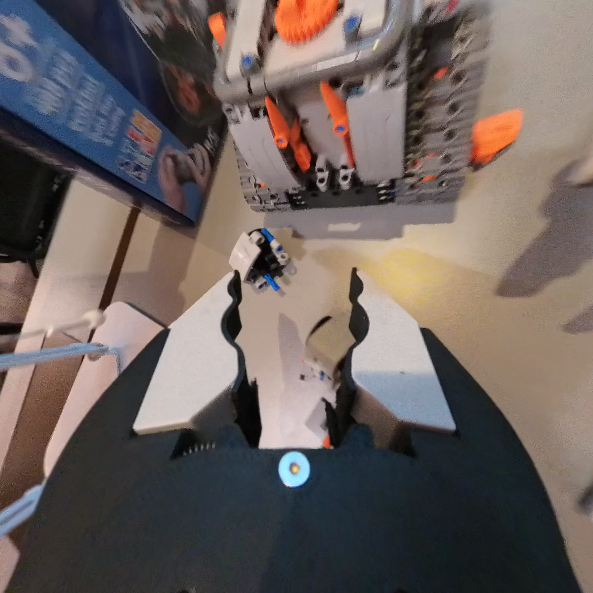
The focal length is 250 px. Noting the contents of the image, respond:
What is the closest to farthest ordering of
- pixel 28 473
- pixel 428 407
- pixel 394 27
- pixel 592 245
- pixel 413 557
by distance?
pixel 413 557 < pixel 428 407 < pixel 394 27 < pixel 592 245 < pixel 28 473

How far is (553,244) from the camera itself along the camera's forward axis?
15.3cm

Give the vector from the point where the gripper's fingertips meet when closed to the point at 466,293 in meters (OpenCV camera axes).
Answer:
(0.113, 0.013, 0.014)

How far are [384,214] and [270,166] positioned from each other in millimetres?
96

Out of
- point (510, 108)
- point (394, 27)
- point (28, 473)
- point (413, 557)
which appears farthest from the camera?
point (28, 473)

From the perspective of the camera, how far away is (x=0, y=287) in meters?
2.083

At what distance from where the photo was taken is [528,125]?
0.168 metres

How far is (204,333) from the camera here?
0.287ft

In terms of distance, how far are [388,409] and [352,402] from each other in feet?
0.036

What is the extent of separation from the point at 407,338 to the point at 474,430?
0.105 feet

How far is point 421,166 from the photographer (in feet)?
0.484

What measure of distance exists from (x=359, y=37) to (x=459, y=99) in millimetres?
65

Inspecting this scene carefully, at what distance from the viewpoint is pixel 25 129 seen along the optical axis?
0.142 meters

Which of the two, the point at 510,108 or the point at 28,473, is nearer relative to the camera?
the point at 510,108

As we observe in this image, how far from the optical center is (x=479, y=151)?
16.3cm

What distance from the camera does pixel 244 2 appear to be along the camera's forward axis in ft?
0.400

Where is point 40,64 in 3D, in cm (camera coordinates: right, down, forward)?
(-14.4, -13.1, 14.0)

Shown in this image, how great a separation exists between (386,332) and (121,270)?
329mm

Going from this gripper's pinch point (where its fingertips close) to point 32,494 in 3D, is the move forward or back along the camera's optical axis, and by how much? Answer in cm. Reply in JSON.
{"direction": "forward", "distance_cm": 8.2}

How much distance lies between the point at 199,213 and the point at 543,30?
0.309 meters

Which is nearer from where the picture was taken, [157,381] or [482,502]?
[482,502]

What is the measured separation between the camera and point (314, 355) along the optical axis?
0.162 m

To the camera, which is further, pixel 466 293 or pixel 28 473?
pixel 28 473

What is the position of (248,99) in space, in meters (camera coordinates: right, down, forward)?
(-0.023, -0.095, 0.120)

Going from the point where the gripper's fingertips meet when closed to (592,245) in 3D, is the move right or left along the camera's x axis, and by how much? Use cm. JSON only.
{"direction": "right", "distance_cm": 17.3}

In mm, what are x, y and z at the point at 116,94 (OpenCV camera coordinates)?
(-127, -142, 176)

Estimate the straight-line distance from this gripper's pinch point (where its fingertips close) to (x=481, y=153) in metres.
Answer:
0.145
